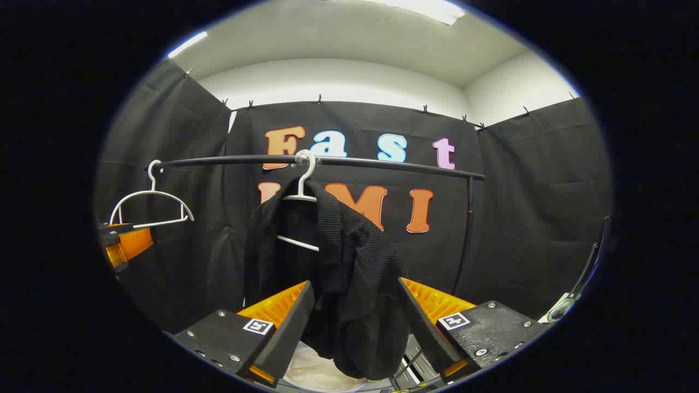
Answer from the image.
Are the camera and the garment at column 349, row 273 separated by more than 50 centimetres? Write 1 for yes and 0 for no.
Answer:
0
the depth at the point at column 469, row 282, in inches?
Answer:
Around 43.2 inches
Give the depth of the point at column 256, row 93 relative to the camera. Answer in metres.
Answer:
Around 1.084 metres
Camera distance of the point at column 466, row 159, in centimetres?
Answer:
Around 120.1 centimetres
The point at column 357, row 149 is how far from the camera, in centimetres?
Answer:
Around 113.2 centimetres
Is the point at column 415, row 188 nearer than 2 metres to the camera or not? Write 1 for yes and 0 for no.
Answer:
1
